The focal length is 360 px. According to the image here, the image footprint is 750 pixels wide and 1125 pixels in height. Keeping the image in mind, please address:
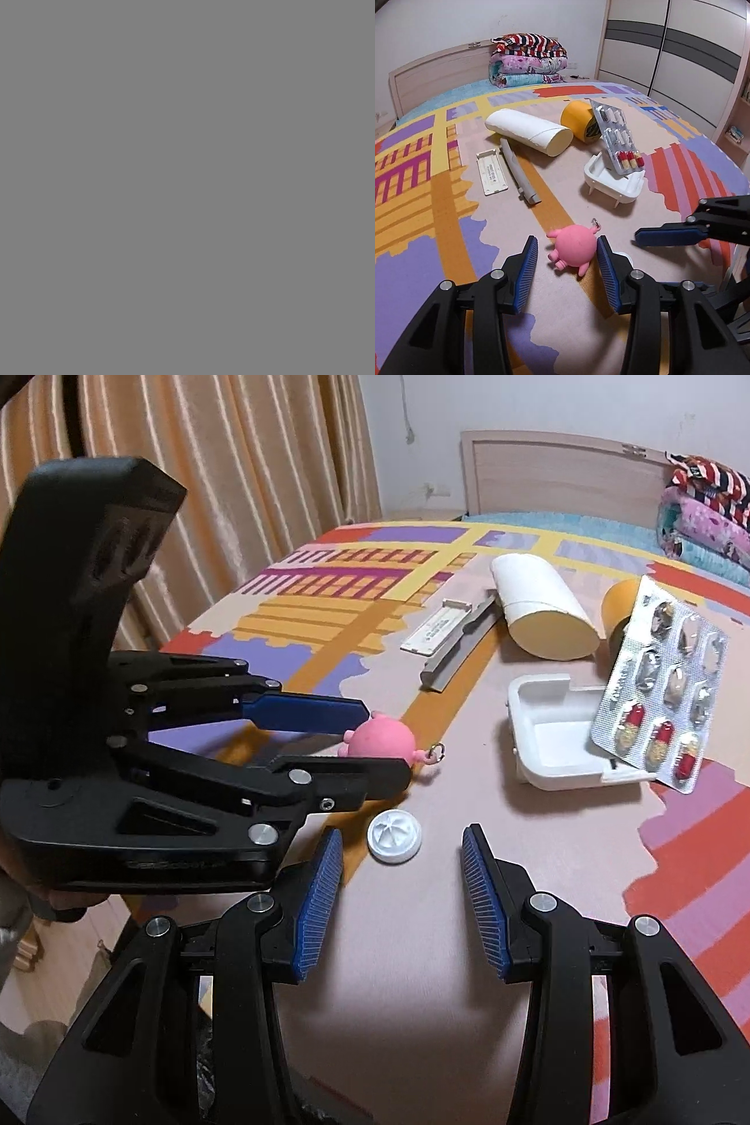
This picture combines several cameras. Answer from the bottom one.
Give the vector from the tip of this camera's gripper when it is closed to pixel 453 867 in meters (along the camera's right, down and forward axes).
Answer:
(0.015, 0.006, -0.005)

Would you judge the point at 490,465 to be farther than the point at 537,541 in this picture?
Yes

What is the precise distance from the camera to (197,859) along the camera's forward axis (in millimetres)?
74

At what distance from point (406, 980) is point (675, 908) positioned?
4.03 inches

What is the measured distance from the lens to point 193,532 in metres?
1.05

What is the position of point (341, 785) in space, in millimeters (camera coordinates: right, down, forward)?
(-11, 12, 119)

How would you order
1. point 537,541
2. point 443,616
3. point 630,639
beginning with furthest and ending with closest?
point 537,541, point 443,616, point 630,639

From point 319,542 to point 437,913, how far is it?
0.49 metres

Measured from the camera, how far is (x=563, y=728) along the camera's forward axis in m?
0.15

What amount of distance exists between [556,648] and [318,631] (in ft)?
0.56

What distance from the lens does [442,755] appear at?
0.503 feet

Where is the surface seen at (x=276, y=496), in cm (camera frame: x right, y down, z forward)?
(-47.1, -112.7, 125.5)

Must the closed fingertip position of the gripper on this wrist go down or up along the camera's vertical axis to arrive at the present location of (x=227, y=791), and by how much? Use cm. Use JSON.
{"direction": "up", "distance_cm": 2.6}

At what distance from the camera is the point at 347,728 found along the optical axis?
0.17 metres

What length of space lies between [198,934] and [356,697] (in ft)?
0.49

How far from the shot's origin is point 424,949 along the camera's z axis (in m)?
0.11

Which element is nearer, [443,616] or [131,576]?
[131,576]

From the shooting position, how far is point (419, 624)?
232 millimetres

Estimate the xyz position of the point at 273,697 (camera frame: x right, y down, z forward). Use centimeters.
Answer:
(-4.4, -2.2, 14.9)

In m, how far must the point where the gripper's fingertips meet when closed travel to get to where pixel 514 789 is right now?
0.05

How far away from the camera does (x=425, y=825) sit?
138 mm

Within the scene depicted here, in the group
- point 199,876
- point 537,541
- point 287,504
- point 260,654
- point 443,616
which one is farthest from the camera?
point 287,504

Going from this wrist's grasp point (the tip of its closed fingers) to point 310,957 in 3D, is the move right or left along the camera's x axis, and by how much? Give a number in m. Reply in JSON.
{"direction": "left", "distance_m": 0.030}

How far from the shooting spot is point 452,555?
12.13 inches

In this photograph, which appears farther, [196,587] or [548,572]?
[196,587]

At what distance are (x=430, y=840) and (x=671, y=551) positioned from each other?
157.0 centimetres

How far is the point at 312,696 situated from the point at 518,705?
8.9cm
